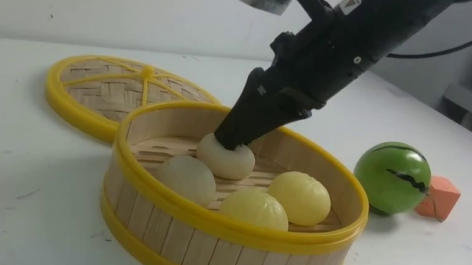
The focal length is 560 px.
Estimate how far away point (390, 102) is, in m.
1.022
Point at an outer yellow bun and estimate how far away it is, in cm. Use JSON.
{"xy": [296, 189], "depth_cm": 48.3}
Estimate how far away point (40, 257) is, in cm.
40.8
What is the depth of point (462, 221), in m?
0.666
